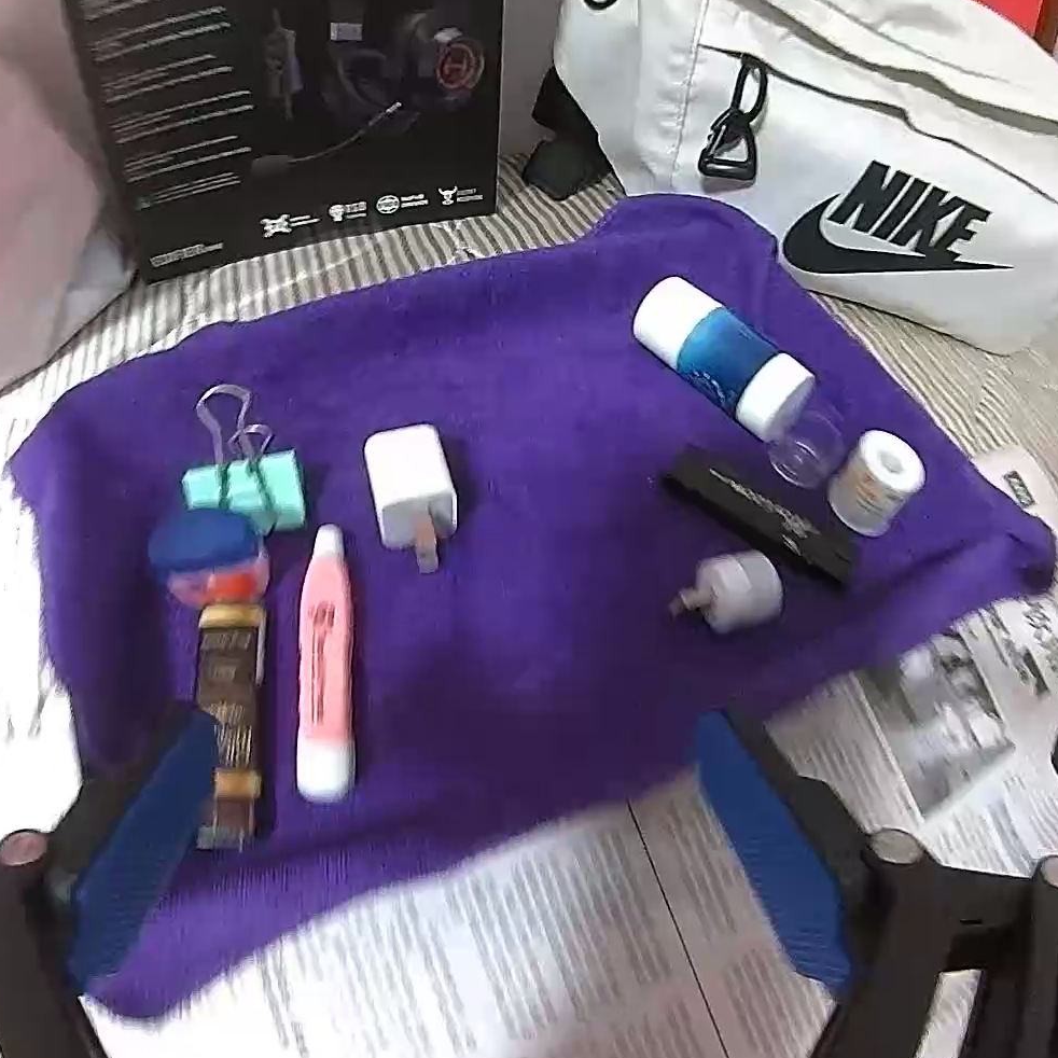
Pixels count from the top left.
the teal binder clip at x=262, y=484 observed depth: 22.7 cm
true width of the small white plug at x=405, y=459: 2.6 cm
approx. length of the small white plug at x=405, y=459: 4.9 cm
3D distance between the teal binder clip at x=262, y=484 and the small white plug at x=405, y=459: 5.3 cm
